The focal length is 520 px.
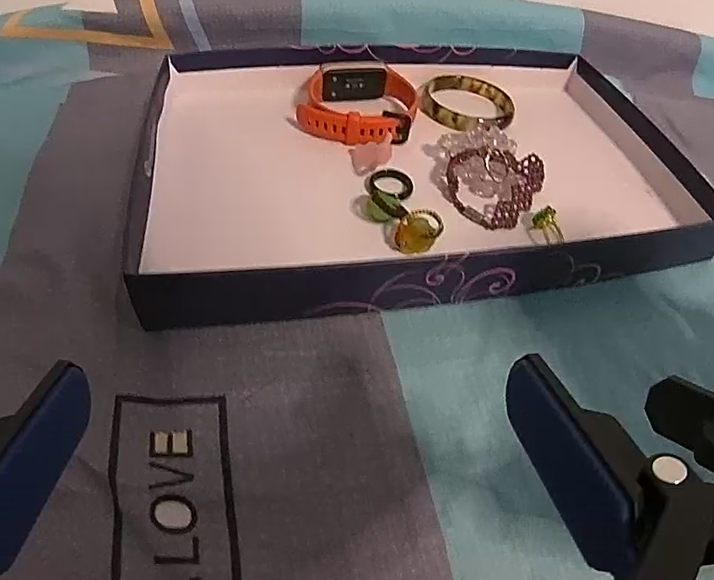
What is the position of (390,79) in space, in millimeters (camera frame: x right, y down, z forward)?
(23, -129, 302)

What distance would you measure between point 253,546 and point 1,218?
0.200 m

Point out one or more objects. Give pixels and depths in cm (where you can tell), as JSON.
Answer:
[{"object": "shallow dark blue tray", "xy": [461, 283], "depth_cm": 20.3}, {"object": "orange watch band", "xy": [353, 100]}, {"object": "purple bead bracelet", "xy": [494, 181]}, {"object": "mottled bangle", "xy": [464, 100]}]

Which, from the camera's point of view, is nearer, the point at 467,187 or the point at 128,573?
the point at 128,573

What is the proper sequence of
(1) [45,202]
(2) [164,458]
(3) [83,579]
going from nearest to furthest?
1. (3) [83,579]
2. (2) [164,458]
3. (1) [45,202]

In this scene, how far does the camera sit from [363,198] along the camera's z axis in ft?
0.817

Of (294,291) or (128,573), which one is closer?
(128,573)

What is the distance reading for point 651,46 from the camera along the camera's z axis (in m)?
0.414

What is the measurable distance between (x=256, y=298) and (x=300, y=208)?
0.230 ft

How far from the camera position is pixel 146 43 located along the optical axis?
13.28 inches

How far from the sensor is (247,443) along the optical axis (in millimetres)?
166

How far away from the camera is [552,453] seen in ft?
0.314

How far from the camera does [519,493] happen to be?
0.163m

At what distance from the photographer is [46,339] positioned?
178mm

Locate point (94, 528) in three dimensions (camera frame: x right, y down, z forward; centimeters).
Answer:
(-7.9, 7.8, 13.6)

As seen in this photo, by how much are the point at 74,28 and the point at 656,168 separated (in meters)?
0.422

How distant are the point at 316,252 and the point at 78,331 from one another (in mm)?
105

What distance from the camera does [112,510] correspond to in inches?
5.57
